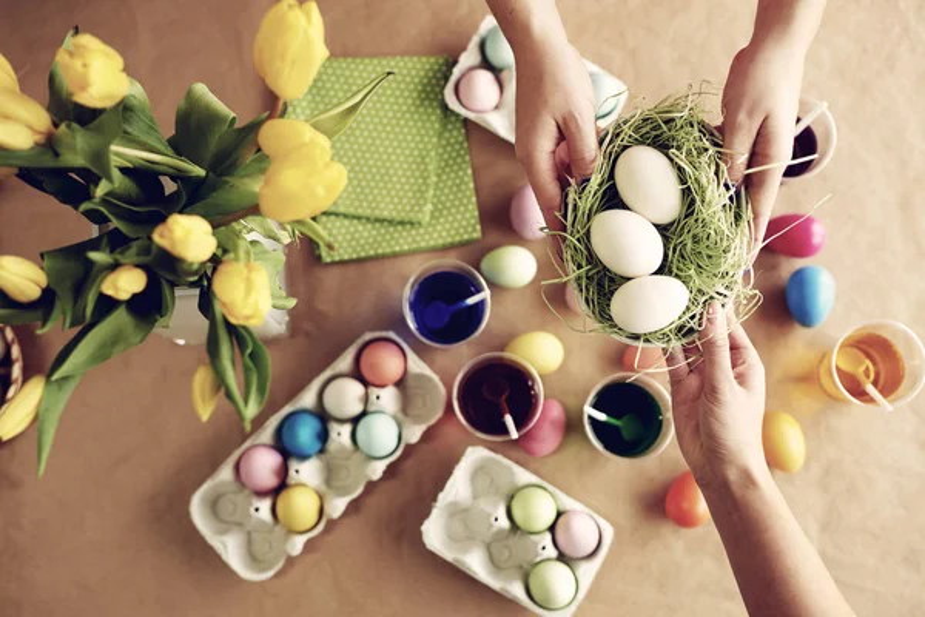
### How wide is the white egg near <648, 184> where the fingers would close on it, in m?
0.039 m

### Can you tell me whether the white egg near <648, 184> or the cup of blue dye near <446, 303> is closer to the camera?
the white egg

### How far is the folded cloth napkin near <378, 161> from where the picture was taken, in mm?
801 mm

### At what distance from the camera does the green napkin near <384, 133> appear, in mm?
804 mm

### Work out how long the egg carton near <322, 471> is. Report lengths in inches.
8.9 in

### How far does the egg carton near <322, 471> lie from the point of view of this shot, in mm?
746 mm

